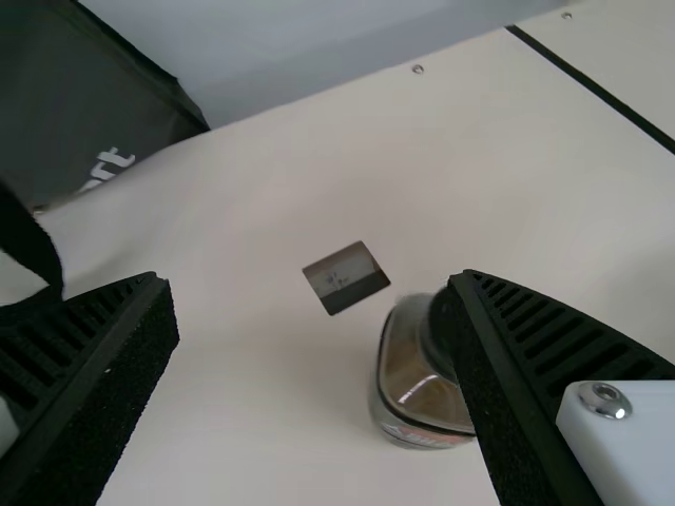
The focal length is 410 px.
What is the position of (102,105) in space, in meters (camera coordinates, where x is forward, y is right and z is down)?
(0.323, -0.186, -0.111)

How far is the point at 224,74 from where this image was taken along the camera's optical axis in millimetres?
621

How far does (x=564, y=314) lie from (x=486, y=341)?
0.063 feet

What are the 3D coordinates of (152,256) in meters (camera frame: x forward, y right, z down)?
(0.367, -0.166, 0.009)

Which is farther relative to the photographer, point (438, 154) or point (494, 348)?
point (438, 154)

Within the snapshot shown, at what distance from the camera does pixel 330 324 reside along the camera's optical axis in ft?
1.103

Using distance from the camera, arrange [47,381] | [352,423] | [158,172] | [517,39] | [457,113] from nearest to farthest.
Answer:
[47,381] < [352,423] < [158,172] < [457,113] < [517,39]

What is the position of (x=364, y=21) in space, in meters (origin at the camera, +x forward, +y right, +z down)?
(0.673, 0.044, -0.371)

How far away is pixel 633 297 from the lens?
350 mm

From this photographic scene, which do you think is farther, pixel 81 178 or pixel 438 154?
pixel 438 154

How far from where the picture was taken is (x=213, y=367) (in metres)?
0.317

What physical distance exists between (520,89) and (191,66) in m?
0.447

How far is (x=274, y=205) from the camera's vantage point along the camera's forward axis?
0.398 meters

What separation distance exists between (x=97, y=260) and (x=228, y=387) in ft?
0.561

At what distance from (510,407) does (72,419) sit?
76mm

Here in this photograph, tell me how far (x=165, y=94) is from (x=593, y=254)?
42.6 cm

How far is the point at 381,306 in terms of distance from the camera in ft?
1.131

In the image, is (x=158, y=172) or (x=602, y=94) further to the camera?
(x=602, y=94)

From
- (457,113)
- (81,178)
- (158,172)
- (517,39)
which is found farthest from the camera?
(517,39)

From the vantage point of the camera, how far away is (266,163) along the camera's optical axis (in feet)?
1.393

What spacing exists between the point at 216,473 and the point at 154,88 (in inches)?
12.68

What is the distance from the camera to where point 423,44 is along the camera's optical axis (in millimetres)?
771

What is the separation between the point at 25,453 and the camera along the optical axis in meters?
0.062
